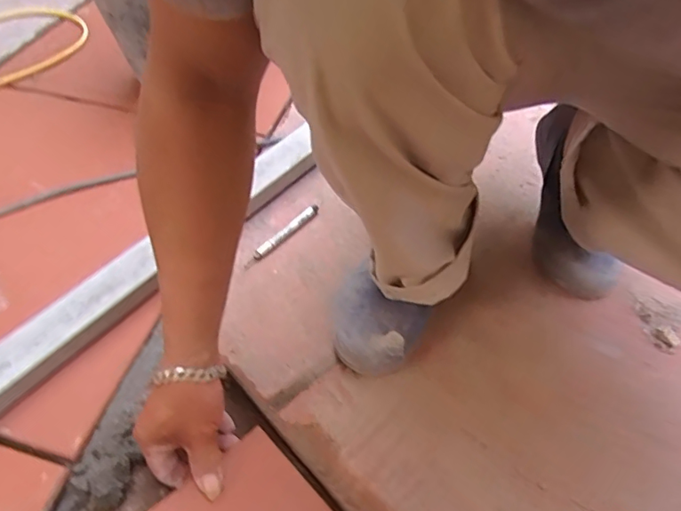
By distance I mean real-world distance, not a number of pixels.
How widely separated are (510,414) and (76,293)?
443mm

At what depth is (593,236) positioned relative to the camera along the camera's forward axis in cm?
52.9

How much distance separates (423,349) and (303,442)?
155mm

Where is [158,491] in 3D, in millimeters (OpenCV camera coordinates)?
(-164, 213, 447)

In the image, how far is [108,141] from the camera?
1015mm

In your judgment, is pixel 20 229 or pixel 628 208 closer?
pixel 628 208

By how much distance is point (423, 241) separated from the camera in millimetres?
441

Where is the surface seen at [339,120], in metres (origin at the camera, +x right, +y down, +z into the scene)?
(-0.001, -0.067, 0.261)

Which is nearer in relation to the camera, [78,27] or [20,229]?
[20,229]

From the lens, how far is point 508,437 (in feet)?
1.544

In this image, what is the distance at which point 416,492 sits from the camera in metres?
0.435

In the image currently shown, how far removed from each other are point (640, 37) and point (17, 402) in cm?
52.8

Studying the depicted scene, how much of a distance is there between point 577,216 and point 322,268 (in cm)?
27.4

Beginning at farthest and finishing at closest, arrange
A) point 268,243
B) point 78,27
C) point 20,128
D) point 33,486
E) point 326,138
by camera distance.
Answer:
1. point 78,27
2. point 20,128
3. point 268,243
4. point 33,486
5. point 326,138

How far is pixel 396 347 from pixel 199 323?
0.645 feet

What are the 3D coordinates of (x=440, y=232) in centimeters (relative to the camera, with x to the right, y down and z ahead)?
(8.7, -2.0, 46.3)

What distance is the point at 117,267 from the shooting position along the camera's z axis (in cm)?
53.7

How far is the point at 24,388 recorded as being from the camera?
1.498 feet

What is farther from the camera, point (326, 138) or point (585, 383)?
point (585, 383)

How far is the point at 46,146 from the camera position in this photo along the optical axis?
90.8 cm

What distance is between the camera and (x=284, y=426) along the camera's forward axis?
469mm

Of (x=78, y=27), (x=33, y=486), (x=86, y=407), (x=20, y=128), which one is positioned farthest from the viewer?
(x=78, y=27)

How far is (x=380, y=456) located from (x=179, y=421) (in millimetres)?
178
